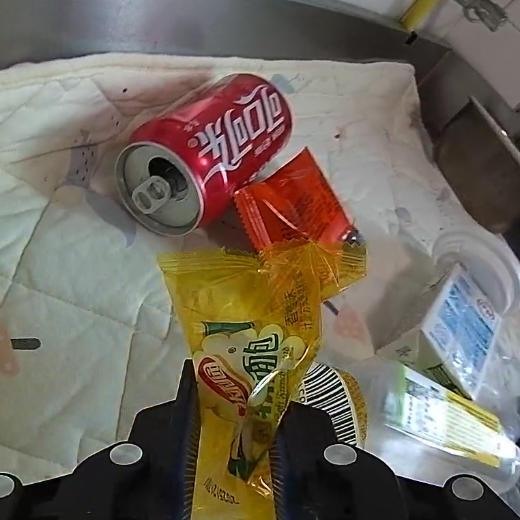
Under the convention that brightness falls off with distance from the lens in a depth image, which object shows up more brightly, the orange packet at (291, 205) or the yellow wrapper? the yellow wrapper
In a depth map where nearer surfaces are rendered brighter, which of the orange packet at (291, 205) or the yellow wrapper would appear darker? the orange packet
